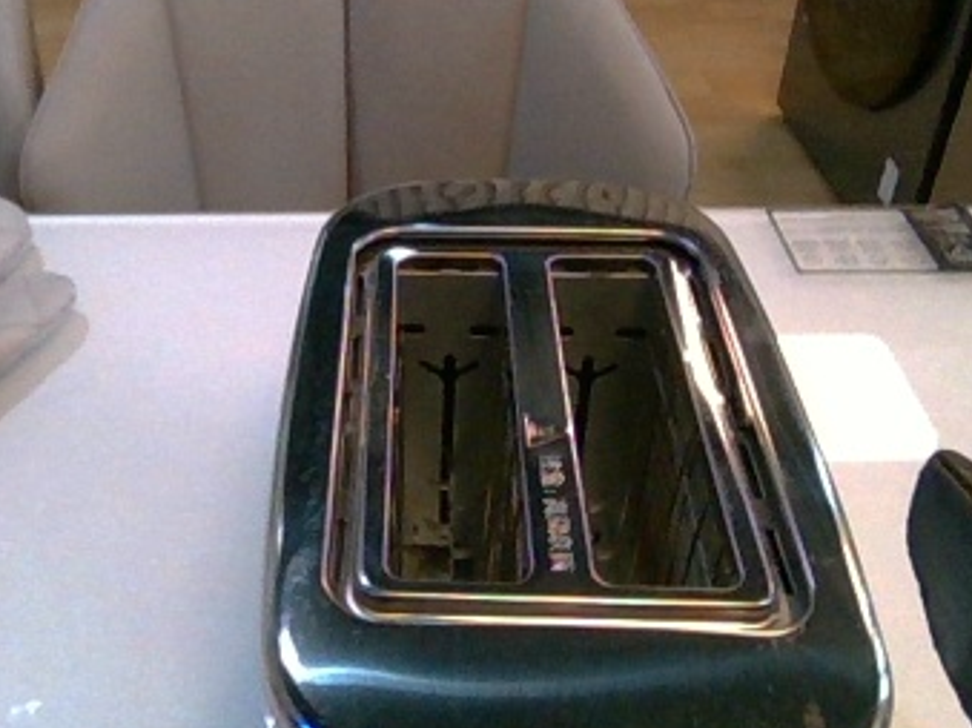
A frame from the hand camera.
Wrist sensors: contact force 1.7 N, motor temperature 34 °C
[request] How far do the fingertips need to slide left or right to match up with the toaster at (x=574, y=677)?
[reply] Right: 43 mm
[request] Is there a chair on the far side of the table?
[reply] Yes, there is
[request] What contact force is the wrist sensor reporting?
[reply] The contact force is 1.7 N.
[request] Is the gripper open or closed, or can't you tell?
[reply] Can't tell from this view
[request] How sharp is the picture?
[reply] Somewhat blurry and grainy
